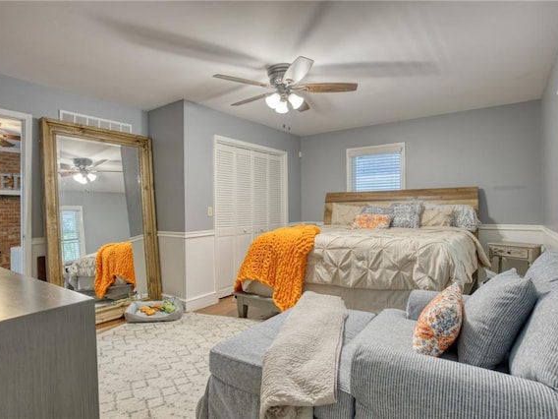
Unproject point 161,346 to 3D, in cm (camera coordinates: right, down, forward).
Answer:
(-100, 117, 274)

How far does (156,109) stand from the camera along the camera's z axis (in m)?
4.07

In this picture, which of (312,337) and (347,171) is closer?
(312,337)

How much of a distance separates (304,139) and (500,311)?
16.1ft

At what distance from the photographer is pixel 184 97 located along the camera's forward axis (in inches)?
145

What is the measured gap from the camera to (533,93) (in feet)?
12.1

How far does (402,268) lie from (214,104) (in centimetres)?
285

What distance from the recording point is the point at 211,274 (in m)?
4.06

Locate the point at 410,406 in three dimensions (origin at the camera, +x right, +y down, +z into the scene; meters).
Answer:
(0.43, 0.65, 1.04)

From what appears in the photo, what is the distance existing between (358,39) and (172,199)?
8.76 feet

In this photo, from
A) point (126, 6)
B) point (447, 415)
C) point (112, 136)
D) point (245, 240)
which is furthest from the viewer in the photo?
point (245, 240)

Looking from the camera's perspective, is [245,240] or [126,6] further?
[245,240]

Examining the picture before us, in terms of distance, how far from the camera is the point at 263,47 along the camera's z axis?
2.51 metres

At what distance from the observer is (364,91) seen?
354cm

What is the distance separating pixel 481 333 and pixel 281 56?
2.39 meters

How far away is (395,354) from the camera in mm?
1098

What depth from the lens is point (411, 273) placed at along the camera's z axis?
2.69 meters

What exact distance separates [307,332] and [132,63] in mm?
2674

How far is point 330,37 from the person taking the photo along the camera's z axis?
238 cm

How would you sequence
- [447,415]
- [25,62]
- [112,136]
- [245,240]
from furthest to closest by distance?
[245,240], [112,136], [25,62], [447,415]

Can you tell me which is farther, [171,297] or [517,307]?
[171,297]

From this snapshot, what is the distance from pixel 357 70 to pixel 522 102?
2.57 metres

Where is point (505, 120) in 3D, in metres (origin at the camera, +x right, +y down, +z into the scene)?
(2.95, -1.16, 4.10)
